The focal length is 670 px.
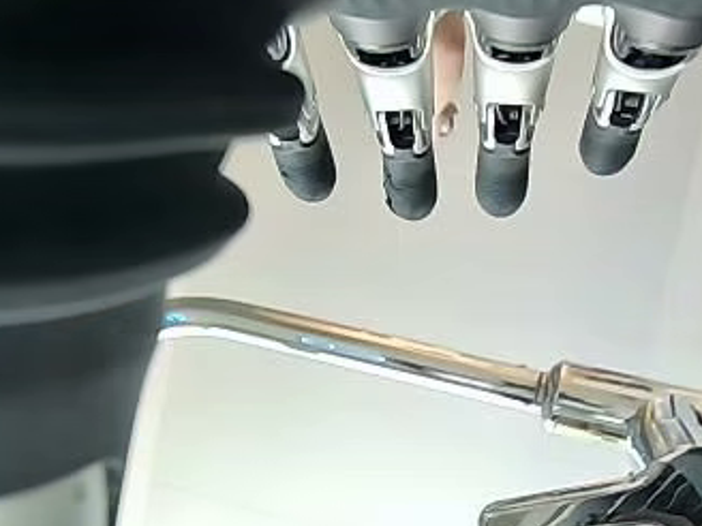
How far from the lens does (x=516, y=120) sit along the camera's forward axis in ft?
0.481

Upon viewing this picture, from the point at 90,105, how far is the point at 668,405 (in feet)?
1.083

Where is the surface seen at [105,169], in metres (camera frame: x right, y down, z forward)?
(-0.020, -0.008, 0.060)

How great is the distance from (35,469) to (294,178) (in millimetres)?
153

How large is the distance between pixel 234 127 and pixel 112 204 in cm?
1.5

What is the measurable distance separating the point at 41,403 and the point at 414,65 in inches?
4.61

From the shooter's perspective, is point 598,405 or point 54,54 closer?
point 54,54

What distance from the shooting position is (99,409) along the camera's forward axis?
0.224ft

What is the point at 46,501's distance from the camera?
0.068 metres

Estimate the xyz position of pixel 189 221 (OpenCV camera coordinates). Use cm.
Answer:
(-1.5, -0.4, 6.7)

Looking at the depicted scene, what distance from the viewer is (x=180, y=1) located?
60 millimetres

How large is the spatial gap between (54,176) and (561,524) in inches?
10.84

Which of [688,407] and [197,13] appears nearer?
[197,13]

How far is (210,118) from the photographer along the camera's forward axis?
2.55 inches

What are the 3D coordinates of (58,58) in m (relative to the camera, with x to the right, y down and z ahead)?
(-0.021, -0.015, 0.054)

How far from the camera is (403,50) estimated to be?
5.72 inches

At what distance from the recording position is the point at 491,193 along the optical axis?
18.3 centimetres

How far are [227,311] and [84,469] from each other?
341 mm

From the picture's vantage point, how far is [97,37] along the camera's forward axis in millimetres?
56

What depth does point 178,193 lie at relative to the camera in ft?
0.214
